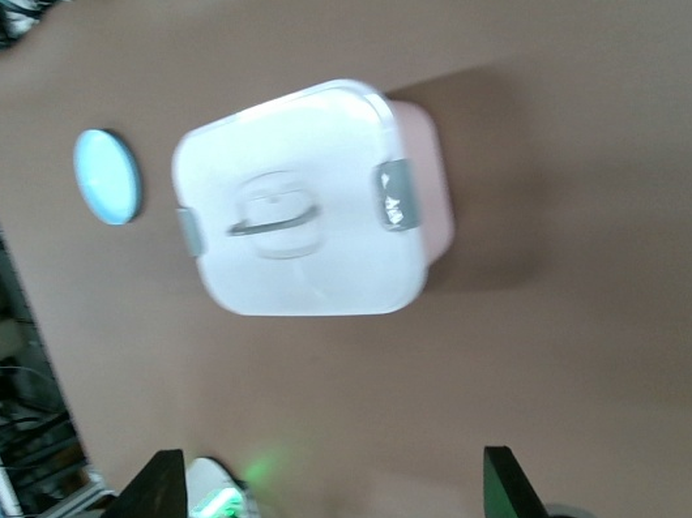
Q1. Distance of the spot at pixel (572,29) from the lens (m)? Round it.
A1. 0.48 m

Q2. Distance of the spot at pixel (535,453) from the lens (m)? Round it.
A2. 0.64 m

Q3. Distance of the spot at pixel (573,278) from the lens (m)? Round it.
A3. 0.55 m

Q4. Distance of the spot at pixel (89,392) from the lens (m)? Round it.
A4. 1.37 m

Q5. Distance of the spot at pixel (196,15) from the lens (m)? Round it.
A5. 0.76 m

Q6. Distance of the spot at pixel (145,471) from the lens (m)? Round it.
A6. 0.13 m

